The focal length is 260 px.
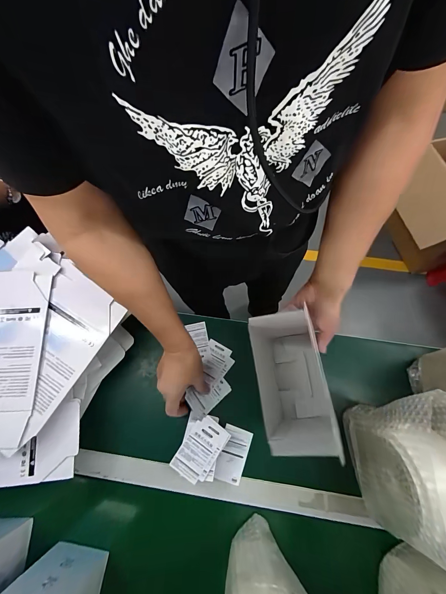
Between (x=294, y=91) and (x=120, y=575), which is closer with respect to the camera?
(x=294, y=91)

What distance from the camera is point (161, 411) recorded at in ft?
1.95

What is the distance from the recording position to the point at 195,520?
0.54 metres

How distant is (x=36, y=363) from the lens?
0.45 metres

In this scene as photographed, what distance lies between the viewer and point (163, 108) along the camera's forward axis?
16.8 centimetres

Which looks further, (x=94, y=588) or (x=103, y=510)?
(x=103, y=510)

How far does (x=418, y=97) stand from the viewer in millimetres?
254

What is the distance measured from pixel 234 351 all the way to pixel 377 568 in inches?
17.16

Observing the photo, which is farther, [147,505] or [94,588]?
[147,505]

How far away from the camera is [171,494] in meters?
0.57

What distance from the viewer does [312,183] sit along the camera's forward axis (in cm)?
28.3

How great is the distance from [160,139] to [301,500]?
591 millimetres

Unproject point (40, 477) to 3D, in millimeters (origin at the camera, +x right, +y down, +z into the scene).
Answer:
(-307, 304, 436)

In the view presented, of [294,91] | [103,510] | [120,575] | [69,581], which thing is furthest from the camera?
[103,510]

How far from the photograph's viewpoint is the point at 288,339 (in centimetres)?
53.1

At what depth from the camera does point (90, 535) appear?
1.584 ft

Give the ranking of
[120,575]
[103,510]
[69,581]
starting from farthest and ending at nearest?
1. [103,510]
2. [120,575]
3. [69,581]

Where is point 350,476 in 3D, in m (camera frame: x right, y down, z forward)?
(0.238, 0.334, 0.481)

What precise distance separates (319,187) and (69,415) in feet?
1.73

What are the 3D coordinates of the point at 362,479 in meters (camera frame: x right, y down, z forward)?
(0.245, 0.320, 0.455)

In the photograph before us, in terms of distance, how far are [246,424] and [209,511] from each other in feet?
0.76

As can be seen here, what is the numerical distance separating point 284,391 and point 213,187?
1.371ft

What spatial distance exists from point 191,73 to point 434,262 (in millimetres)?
1486
